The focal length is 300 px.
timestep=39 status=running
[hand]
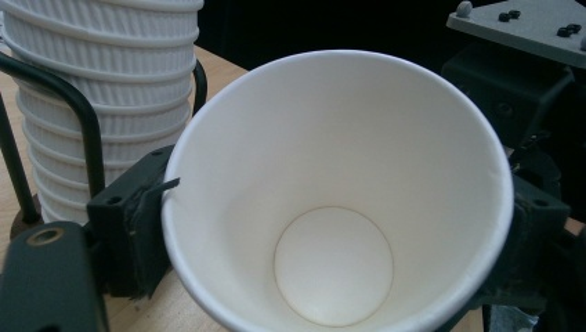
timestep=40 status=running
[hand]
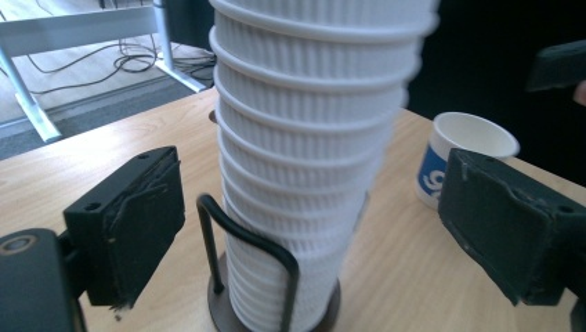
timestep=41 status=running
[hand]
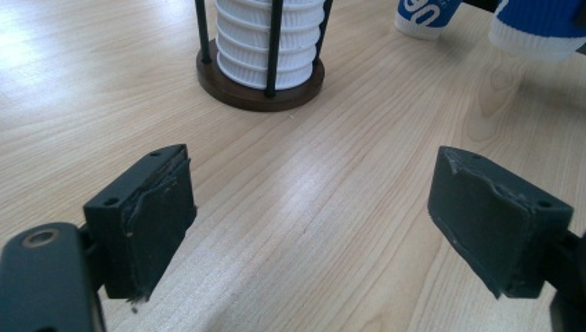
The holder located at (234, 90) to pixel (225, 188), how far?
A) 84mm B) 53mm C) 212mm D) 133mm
A)
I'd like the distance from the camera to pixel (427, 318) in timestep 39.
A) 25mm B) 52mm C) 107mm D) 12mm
B)
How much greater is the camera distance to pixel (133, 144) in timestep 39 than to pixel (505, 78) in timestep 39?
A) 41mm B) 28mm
B)
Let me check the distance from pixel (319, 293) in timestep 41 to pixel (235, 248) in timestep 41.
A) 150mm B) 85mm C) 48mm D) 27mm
C)
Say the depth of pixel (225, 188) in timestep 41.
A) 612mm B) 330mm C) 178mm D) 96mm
C)
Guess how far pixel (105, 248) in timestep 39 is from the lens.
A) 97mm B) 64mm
B)
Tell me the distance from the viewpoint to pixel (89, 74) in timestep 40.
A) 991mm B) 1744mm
B)
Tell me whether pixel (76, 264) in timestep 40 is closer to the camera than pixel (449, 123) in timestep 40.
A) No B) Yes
B)
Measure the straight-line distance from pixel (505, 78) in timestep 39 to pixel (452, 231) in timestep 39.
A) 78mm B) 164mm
A)
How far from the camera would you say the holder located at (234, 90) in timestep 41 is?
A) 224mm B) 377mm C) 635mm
A)
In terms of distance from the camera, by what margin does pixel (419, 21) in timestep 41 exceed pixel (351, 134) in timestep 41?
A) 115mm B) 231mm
A)
